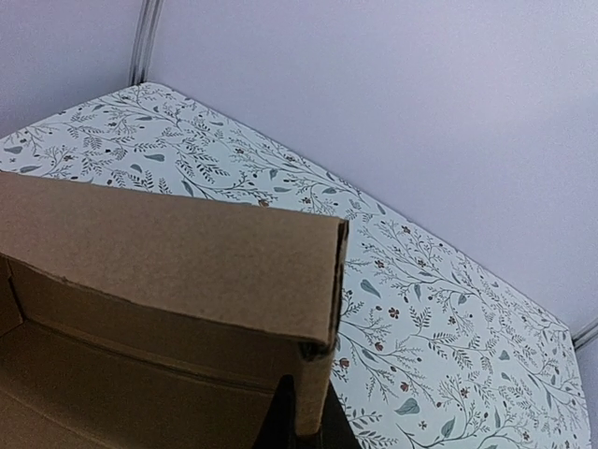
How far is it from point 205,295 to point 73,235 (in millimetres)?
46

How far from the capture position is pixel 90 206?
0.083 meters

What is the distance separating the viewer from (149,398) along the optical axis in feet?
0.388

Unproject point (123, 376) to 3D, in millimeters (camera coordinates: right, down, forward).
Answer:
(-84, 74, 124)

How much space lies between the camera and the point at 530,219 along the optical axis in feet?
1.558

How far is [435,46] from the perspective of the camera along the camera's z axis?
0.404 metres

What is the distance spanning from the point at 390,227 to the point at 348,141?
164 mm

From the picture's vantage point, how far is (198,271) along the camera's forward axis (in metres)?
0.063

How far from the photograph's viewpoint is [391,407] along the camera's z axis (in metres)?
0.284

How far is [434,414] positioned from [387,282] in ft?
0.619

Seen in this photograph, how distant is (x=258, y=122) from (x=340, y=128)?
159 millimetres

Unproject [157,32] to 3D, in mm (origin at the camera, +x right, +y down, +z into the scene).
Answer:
(-301, -401, 544)

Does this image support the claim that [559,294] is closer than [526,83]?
No

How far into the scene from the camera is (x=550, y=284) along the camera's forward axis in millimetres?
513

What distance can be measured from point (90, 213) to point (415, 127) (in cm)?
49.9

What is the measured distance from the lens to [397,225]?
53.2 cm

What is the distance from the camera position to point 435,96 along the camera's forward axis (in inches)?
17.52

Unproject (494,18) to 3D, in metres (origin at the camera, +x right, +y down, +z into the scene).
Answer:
(0.289, -0.303, 0.344)

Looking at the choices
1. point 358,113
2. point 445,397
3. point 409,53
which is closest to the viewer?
point 445,397

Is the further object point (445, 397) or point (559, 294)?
point (559, 294)

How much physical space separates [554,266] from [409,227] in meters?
0.327

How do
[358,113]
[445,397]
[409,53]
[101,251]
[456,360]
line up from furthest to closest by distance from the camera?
[358,113] → [409,53] → [456,360] → [445,397] → [101,251]

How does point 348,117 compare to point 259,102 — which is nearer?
point 348,117
